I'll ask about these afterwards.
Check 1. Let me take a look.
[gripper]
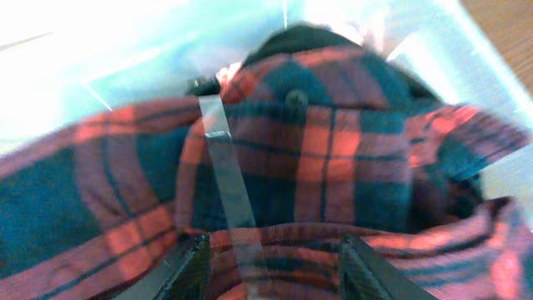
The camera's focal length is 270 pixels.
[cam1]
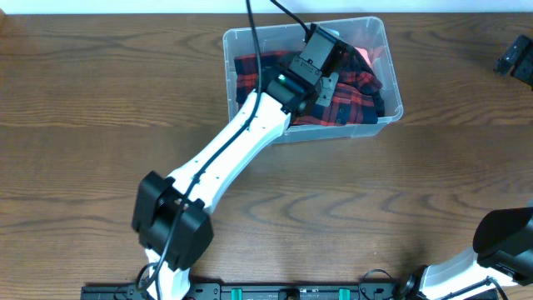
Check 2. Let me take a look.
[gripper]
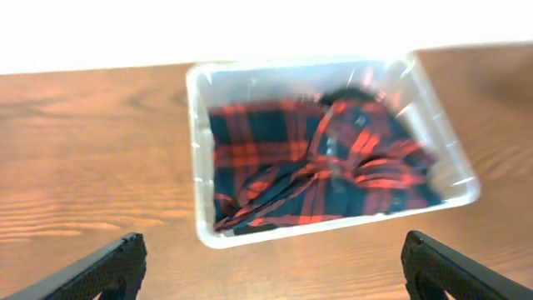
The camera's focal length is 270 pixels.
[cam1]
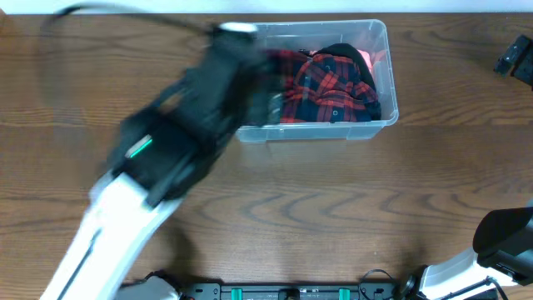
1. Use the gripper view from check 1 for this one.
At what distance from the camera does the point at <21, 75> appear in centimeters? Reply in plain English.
I'd estimate 29.5 centimetres.
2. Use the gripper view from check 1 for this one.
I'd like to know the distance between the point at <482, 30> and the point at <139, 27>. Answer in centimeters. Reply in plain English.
Approximately 41.7 centimetres.
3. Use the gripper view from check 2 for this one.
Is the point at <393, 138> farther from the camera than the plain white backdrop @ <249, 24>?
no
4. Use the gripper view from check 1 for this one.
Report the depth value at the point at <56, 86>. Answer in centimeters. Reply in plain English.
28.8 centimetres from the camera.
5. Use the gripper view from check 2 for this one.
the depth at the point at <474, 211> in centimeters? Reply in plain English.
Roughly 50.3 centimetres.
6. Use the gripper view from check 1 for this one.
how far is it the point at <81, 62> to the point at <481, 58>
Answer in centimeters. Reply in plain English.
I'd say 47.3 centimetres.
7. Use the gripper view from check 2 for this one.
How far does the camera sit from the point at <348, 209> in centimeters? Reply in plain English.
Close to 34.1 centimetres.
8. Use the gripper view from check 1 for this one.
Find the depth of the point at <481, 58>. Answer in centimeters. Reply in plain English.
33.4 centimetres, roughly.
